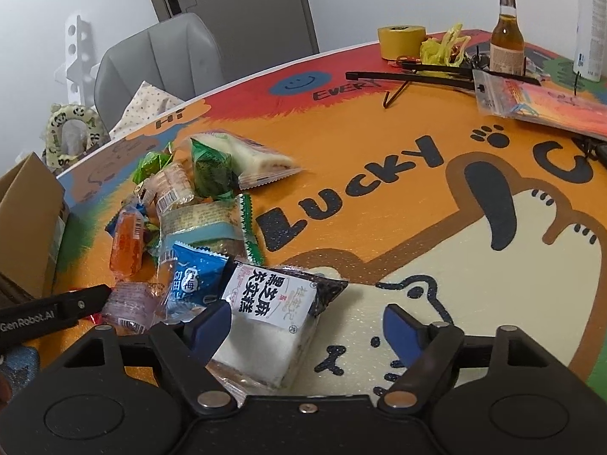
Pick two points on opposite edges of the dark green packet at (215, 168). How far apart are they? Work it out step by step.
Actual size ≈ 3.2 cm
Edges: (193, 171), (232, 167)
Size in pixels = √((232 − 193)² + (171 − 167)²) = 39 px
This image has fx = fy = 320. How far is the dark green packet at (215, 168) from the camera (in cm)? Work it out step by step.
Distance = focal length × actual size ÷ size in pixels = 320 × 3.2 ÷ 39 = 26.3 cm
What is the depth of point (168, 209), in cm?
24.0
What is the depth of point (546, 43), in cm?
46.1
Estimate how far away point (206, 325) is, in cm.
10.9
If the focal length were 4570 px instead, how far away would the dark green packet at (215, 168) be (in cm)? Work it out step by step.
Distance = focal length × actual size ÷ size in pixels = 4570 × 3.2 ÷ 39 = 375.0 cm
